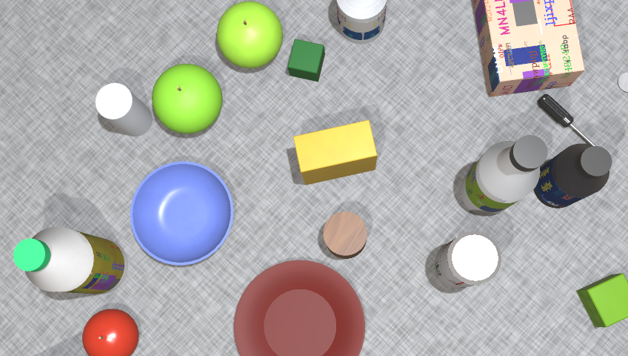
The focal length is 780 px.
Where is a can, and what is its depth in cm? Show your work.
Location: (468, 260)
Edges: (453, 239), (483, 283)
Size in the image = √((483 - 453)² + (283 - 239)²) = 53 px
Actual size ≈ 5.1 cm
Distance = focal length · actual size / size in the image = 780 · 5.1 / 53 = 75.1 cm
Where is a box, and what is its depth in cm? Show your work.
Location: (336, 152)
Edges: (299, 160), (374, 144)
Size in the image = √((374 - 299)² + (160 - 144)²) = 77 px
Actual size ≈ 8.3 cm
Distance = focal length · actual size / size in the image = 780 · 8.3 / 77 = 84.1 cm
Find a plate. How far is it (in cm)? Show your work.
Location: (299, 313)
Edges: (237, 307), (361, 307)
Size in the image = 361 - 237 = 124 px
Actual size ≈ 14.2 cm
Distance = focal length · actual size / size in the image = 780 · 14.2 / 124 = 89.3 cm
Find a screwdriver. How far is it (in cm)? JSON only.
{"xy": [559, 114], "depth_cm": 90.3}
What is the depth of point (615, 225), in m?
0.90
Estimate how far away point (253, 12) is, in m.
0.89
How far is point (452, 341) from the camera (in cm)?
88.3
